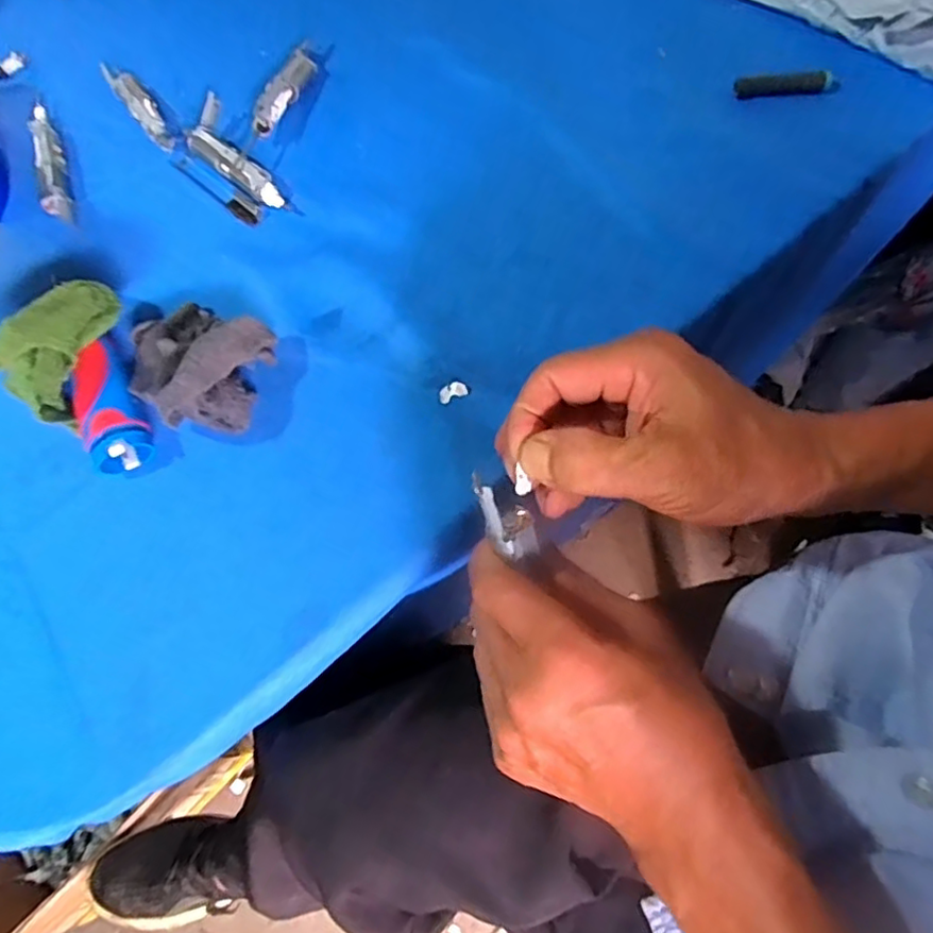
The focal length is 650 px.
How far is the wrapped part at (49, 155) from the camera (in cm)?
48.8
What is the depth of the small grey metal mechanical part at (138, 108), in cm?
50.8
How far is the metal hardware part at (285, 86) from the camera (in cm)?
49.4
